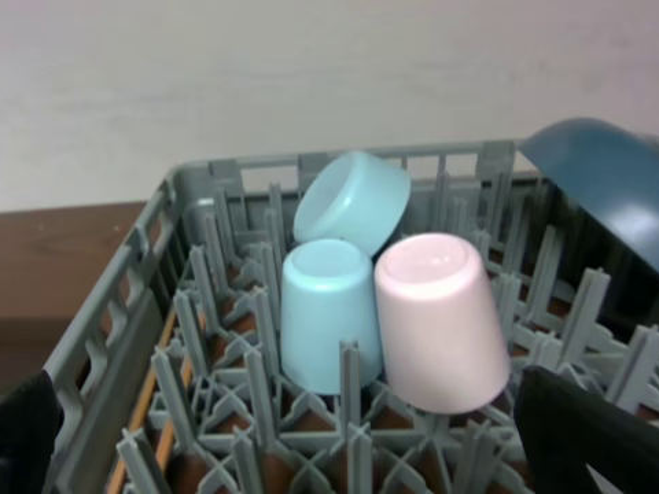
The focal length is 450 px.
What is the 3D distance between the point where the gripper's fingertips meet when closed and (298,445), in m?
0.206

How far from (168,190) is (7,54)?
0.304 m

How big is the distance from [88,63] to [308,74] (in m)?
0.270

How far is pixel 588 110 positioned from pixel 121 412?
639 millimetres

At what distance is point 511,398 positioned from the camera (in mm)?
303

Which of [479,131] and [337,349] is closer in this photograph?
[337,349]

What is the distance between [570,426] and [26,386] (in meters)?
0.096

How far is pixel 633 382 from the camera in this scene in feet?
0.861

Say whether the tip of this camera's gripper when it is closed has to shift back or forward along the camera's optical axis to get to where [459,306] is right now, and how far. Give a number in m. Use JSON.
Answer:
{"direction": "forward", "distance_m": 0.136}

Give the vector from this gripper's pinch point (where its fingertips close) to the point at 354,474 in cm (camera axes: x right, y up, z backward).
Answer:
(2.1, -7.3, -11.8)

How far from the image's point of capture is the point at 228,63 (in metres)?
0.533

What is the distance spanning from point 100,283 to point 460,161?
36.0 centimetres

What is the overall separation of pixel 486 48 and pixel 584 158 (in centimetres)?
32.6

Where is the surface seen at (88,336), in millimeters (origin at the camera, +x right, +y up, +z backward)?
(-143, -53, -252)

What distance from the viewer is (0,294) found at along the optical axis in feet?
1.443

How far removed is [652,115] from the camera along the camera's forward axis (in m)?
0.618

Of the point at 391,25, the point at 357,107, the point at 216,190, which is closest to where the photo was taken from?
the point at 216,190

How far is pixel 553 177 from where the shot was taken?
288mm

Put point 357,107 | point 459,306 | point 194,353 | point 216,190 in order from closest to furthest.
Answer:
point 459,306 < point 194,353 < point 216,190 < point 357,107

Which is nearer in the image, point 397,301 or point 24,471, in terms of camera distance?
point 24,471

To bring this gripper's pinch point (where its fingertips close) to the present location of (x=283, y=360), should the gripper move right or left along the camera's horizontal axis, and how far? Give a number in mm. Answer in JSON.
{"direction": "left", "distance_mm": 23}

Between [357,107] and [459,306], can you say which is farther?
[357,107]

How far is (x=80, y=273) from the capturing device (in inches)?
18.40

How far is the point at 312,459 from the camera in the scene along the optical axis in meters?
0.260

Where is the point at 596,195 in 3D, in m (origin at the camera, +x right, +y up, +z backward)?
(0.154, 0.030, -0.271)

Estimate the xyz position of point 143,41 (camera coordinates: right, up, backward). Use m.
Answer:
(-0.222, 0.246, -0.510)

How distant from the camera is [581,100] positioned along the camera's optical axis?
598 millimetres
